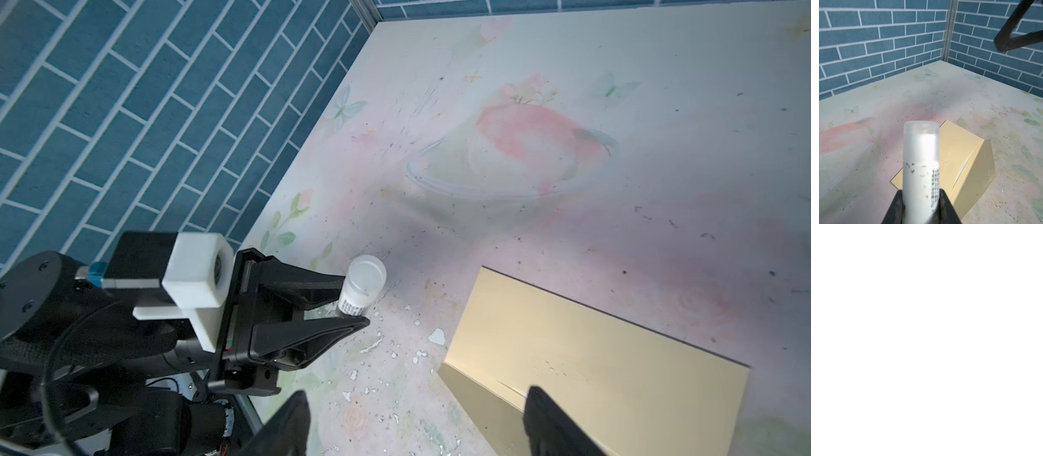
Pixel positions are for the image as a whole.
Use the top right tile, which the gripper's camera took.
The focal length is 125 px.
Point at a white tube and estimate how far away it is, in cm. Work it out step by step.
Position in the image: (920, 155)
Edges: (903, 172), (939, 172)
Apparent span = 939 - 903 = 36 px
True span ≈ 2.3 cm
Depth = focal length * true span / apparent span = 125 * 2.3 / 36 = 8.0 cm
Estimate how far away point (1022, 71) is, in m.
0.562
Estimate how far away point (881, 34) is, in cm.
47.2
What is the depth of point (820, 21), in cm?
34.7
